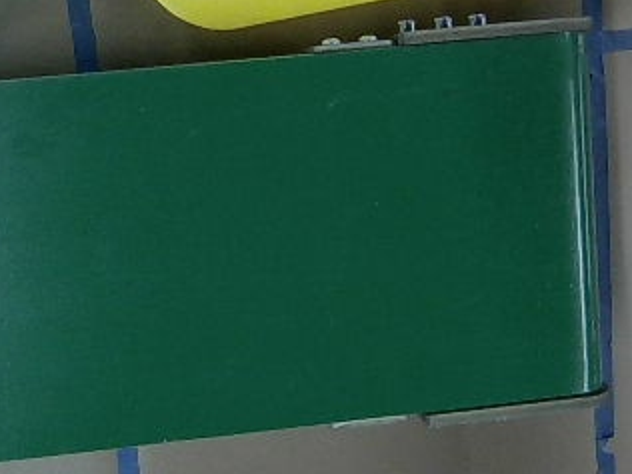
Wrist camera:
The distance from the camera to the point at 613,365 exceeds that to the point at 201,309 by ten centimetres.
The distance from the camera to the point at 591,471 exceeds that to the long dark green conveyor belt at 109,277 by twelve centimetres.
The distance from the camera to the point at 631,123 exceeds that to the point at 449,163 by eight centimetres.
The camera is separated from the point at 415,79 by thirty-seven centimetres.
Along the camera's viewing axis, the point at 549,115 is thirty-eight centimetres out.
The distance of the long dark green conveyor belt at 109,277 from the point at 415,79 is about fourteen centimetres.
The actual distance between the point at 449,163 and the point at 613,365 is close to seventeen centimetres.
